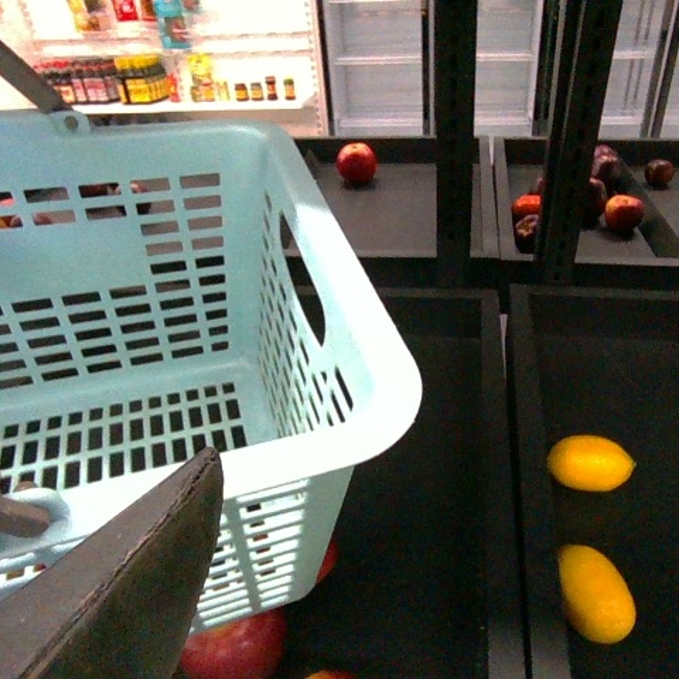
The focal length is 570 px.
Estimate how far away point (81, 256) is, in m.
0.38
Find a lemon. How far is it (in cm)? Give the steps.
Pixel: (590, 463)
Edges: (592, 434), (592, 491)
Size in the image = 491 − 434 = 57 px
Real size ≈ 6.0 cm
Depth = focal length × real size ÷ size in the image = 570 × 6.0 ÷ 57 = 60.0 cm
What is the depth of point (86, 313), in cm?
40.1
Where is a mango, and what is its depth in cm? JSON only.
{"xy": [596, 592], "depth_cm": 46.1}
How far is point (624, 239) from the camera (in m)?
1.09
